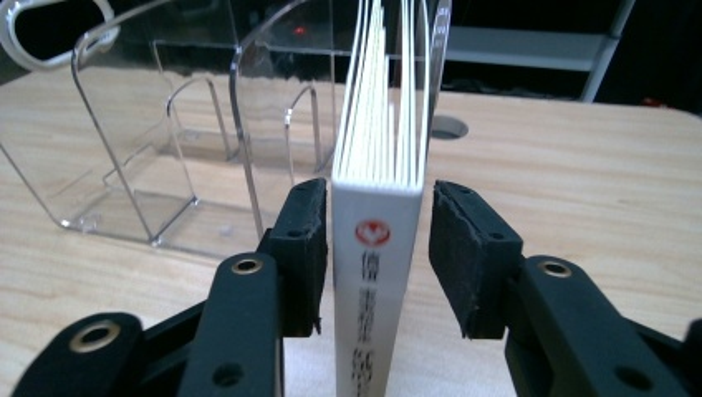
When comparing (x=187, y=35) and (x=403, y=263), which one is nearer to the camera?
(x=403, y=263)

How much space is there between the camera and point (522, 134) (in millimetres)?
336

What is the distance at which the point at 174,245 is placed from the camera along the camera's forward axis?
0.230 metres

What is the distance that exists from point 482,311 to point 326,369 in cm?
11.5

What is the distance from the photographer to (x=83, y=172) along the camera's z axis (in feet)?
0.974

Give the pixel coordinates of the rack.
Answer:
[166,149]

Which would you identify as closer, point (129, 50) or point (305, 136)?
point (129, 50)

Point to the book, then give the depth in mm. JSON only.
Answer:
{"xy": [376, 248], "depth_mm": 74}

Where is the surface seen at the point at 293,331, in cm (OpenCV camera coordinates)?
(-1.2, 2.9, 7.9)

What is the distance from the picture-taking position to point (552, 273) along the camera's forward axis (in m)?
0.068

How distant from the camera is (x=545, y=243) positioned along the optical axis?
229 millimetres

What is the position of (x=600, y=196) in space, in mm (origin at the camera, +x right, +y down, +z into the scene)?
(185, -2, 265)

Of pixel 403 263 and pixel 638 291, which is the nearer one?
pixel 403 263

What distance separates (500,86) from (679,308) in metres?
1.667

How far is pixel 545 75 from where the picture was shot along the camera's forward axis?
158.7cm

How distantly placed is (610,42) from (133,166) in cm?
177.0

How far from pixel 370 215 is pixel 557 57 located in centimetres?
176.9

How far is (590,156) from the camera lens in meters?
0.306

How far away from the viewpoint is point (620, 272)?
0.211m
